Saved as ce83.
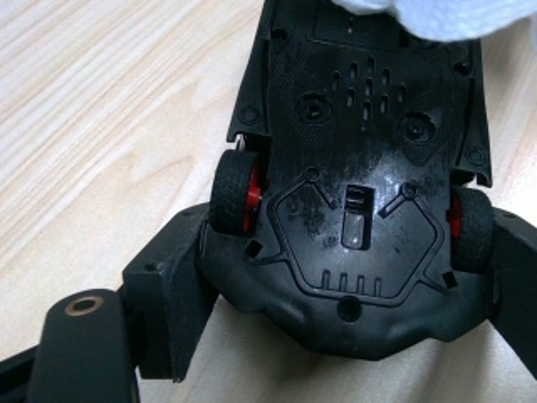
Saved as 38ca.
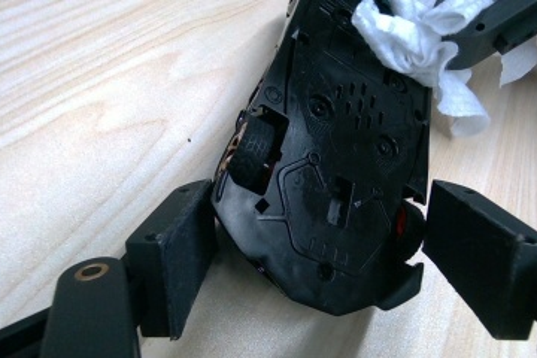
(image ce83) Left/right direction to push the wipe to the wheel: left.
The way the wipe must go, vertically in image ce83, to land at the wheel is down.
